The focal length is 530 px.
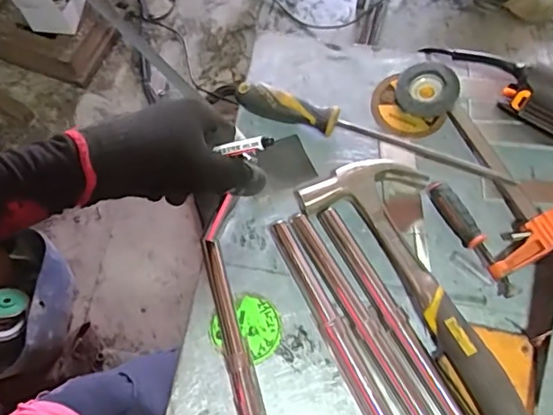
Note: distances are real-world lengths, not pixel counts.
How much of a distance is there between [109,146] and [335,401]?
29.4 centimetres

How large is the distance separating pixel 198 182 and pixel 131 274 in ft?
3.44

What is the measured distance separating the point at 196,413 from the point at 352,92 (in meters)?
0.38

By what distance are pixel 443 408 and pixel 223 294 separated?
0.22 metres

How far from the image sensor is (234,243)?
535 millimetres

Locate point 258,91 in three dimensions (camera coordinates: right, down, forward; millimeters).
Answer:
(-19, -125, 571)

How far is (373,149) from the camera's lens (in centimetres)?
57.0

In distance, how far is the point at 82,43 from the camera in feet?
5.25

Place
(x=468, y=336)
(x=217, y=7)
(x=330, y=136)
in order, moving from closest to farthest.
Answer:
1. (x=468, y=336)
2. (x=330, y=136)
3. (x=217, y=7)

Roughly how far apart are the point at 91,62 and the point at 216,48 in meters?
0.39

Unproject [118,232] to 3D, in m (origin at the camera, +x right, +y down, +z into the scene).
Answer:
(-0.430, 0.067, 1.439)

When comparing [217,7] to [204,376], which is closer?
[204,376]

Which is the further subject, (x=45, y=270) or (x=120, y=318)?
(x=120, y=318)

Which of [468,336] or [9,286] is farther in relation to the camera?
[9,286]

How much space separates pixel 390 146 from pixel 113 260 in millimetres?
1044

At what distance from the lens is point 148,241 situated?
1443 mm

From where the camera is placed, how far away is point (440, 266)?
0.52 meters

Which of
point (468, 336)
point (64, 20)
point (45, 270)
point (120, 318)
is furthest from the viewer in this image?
point (64, 20)

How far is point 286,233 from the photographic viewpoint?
52.2 cm

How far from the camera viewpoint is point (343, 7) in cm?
181.6

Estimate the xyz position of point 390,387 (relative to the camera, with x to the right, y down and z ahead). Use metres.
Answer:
(0.102, 0.161, 0.474)

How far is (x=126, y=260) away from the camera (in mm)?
1427

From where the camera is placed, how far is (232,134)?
0.48m
